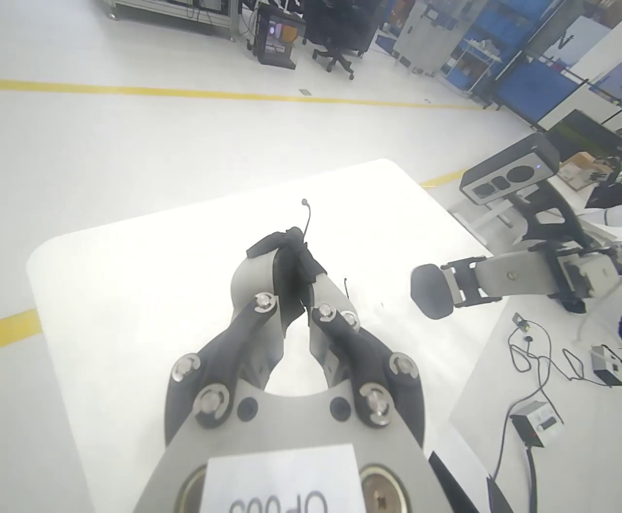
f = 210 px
Relative to the camera, point (55, 138) sits at a depth of 1174 millimetres.
The distance between the lens and point (158, 222) is 401 millimetres.
The camera is separated from point (266, 96) by 2145 millimetres.
The camera's distance to point (324, 74) comes out to 2975 millimetres.
Between point (431, 52) and point (100, 262), the one more in the foreground is point (100, 262).
distance from point (266, 96) to point (431, 52) is roughly 4590 millimetres
